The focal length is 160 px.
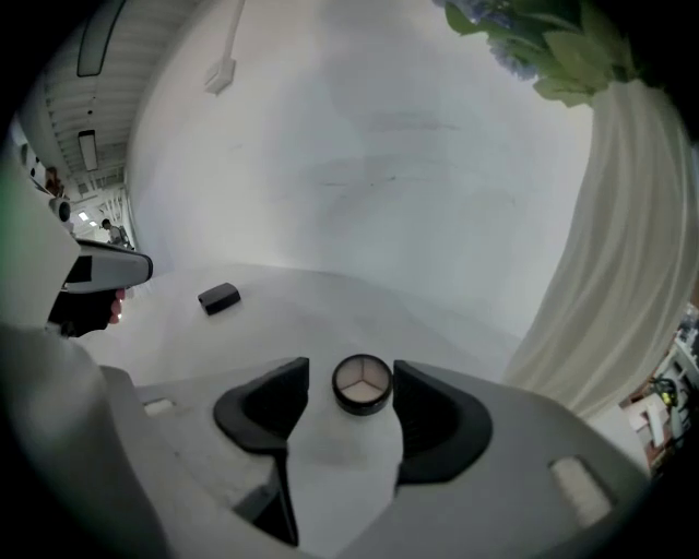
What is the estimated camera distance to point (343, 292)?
28.0cm

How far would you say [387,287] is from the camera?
309mm

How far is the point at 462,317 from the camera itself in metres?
0.208

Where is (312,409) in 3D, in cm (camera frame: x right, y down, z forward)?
(-3.1, 10.7, 11.2)

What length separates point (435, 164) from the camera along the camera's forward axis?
0.200 m

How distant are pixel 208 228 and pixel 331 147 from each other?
0.506 m

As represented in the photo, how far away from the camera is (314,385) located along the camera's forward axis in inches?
5.22

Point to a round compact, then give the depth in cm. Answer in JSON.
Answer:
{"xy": [363, 384], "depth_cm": 11.4}

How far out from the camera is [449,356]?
0.151 metres

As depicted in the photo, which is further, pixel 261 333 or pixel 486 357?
pixel 261 333

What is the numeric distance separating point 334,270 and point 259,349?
8.26 inches

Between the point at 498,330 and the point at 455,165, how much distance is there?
9.50 inches

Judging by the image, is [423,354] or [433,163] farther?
[433,163]

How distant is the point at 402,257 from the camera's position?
0.278m

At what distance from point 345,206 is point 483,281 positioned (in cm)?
27.3

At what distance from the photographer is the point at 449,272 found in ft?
0.844

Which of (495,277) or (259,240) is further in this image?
(259,240)

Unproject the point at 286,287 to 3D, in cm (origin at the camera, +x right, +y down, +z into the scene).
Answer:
(-12.1, 1.6, 29.8)
